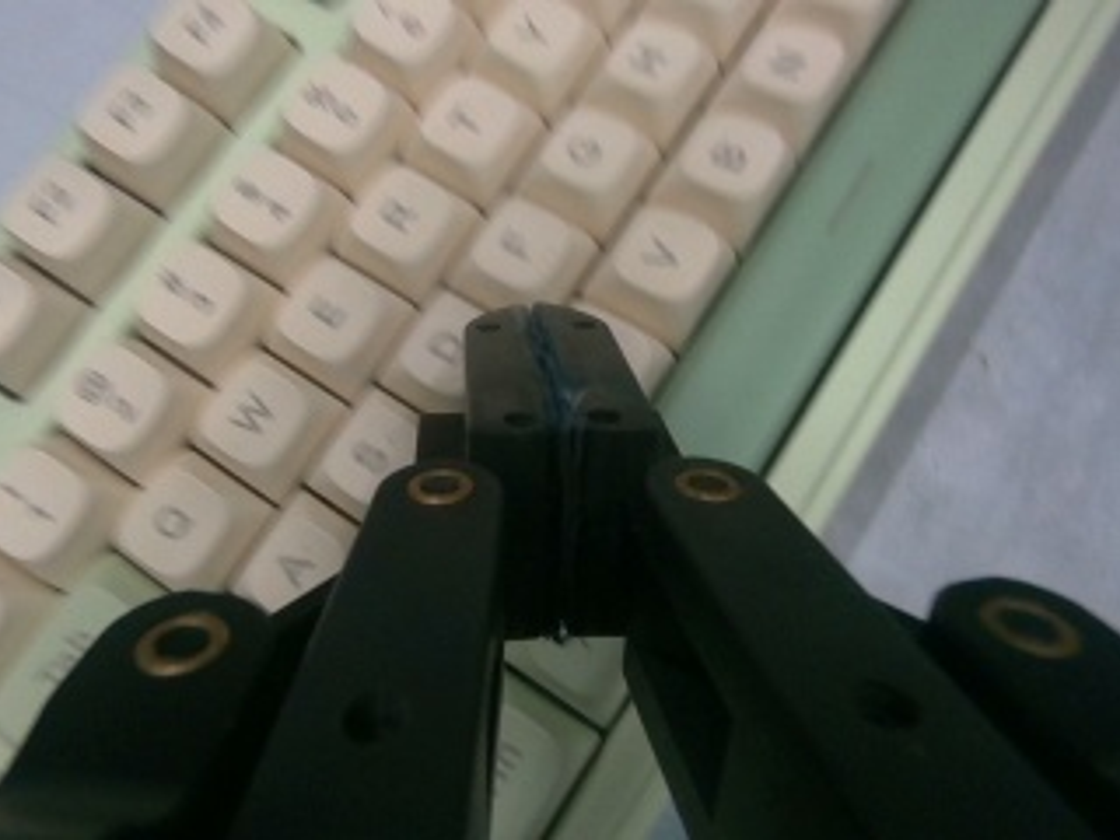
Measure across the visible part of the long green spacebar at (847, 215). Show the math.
True size ≈ 1.8 cm
Opposite edges: (795, 184), (897, 246)
Size in pixels = √((897 − 795)² + (246 − 184)²) = 119 px
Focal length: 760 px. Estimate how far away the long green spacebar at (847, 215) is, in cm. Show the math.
Depth = focal length × true size ÷ size in pixels = 760 × 1.8 ÷ 119 = 11.5 cm
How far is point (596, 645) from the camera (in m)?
0.095
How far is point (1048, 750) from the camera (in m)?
0.053
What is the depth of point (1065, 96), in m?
0.120
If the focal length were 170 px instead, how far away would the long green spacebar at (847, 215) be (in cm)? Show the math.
Depth = focal length × true size ÷ size in pixels = 170 × 1.8 ÷ 119 = 2.6 cm
